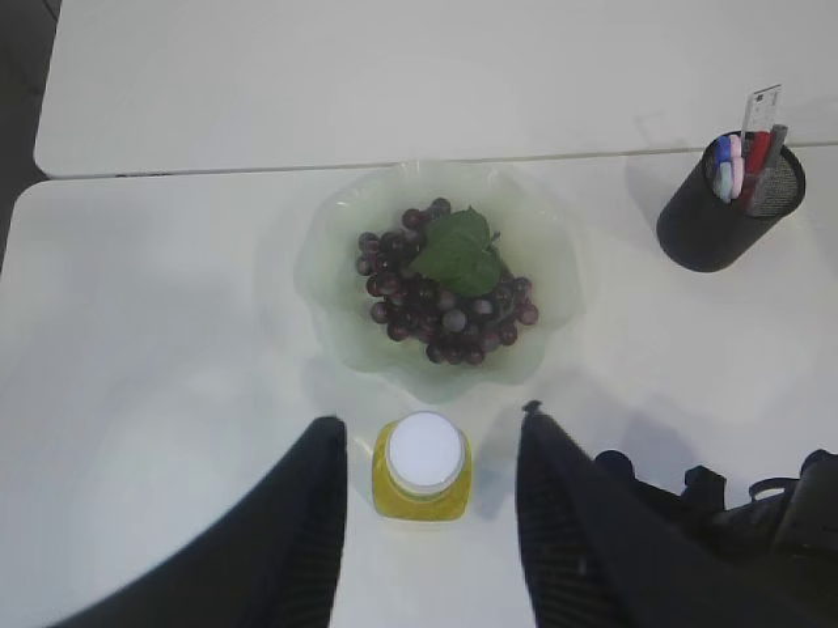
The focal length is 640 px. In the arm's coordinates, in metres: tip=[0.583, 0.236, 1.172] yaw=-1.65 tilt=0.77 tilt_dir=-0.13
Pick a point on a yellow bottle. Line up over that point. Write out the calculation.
Yellow bottle: pixel (423, 454)
Spot straight below the gripper: (397, 544)
Gap right in the picture: about 0.009 m
Gap up in the picture: about 0.035 m
Picture right, in the arm's axes = (cos(yaw), sin(yaw)) = (cos(-1.65), sin(-1.65)) = (-0.079, -0.997)
Picture up, in the arm's axes = (-sin(yaw), cos(yaw)) = (0.997, -0.079)
Move = gap right * picture right + gap up * picture up = 0.009 * (-0.079, -0.997) + 0.035 * (0.997, -0.079) = (0.034, -0.012) m
Target = tip + move = (0.583, 0.236) + (0.034, -0.012) = (0.617, 0.224) m
Distance to move = sqrt(0.034^2 + (-0.012)^2) = 0.036 m
Lined up before moving (within 0.02 m)? 0.036 >= 0.02, so no
